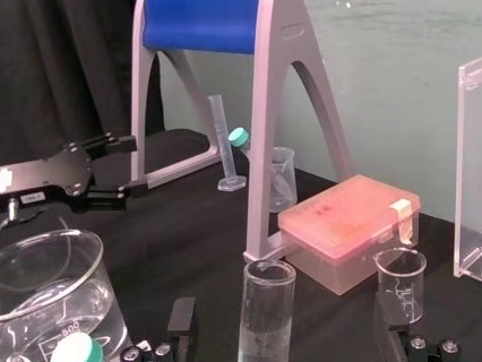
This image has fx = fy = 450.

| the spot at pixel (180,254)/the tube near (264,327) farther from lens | the spot at pixel (180,254) |
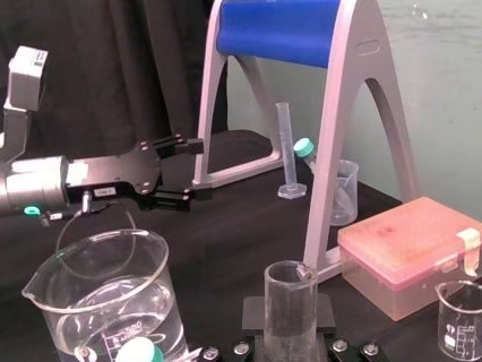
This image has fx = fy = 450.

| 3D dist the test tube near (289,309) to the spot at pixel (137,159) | 14.6in |
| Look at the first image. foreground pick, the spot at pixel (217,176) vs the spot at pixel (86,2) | the spot at pixel (217,176) |
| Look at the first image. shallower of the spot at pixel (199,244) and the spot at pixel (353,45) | the spot at pixel (199,244) |
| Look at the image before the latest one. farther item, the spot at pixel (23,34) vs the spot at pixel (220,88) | the spot at pixel (220,88) |
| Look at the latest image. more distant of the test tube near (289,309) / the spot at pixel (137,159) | the spot at pixel (137,159) |
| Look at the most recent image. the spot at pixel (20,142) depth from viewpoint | 16.5in |
